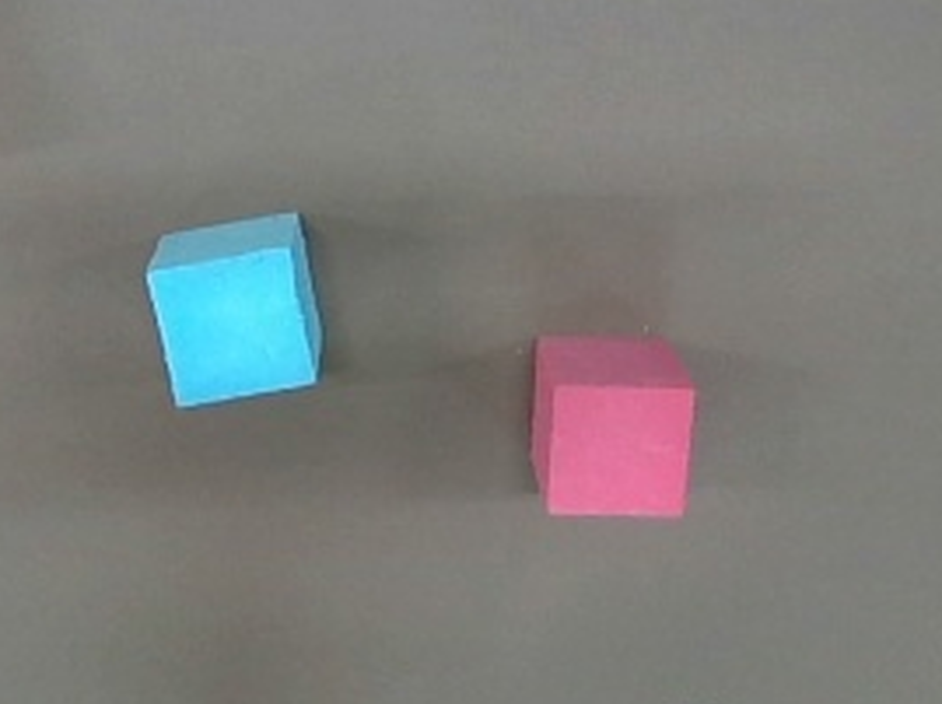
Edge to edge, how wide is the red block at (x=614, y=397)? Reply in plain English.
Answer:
About 6.5 centimeters across.
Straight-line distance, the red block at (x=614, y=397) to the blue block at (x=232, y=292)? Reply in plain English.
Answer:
Close to 16.2 centimeters.
